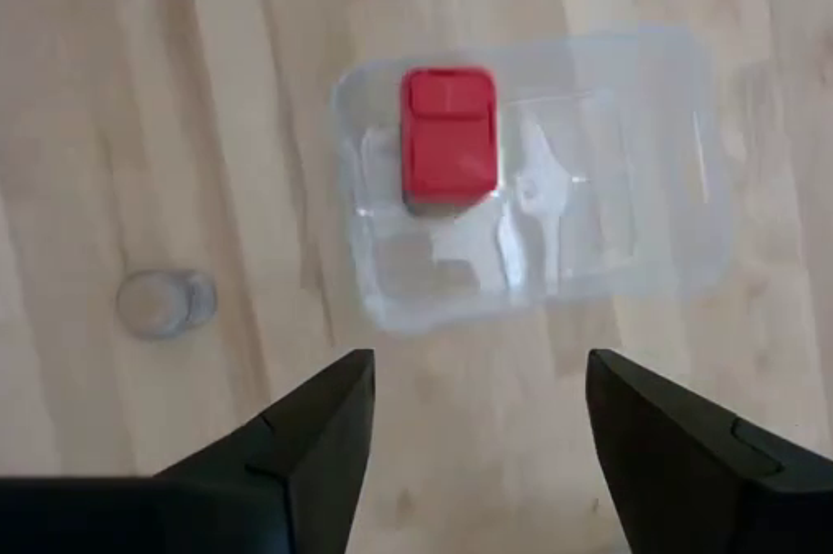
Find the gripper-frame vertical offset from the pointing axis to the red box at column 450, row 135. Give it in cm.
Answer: up by 2.9 centimetres
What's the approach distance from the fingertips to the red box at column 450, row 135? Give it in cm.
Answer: 17.2 centimetres
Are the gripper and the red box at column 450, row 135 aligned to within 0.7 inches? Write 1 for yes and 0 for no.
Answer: 0
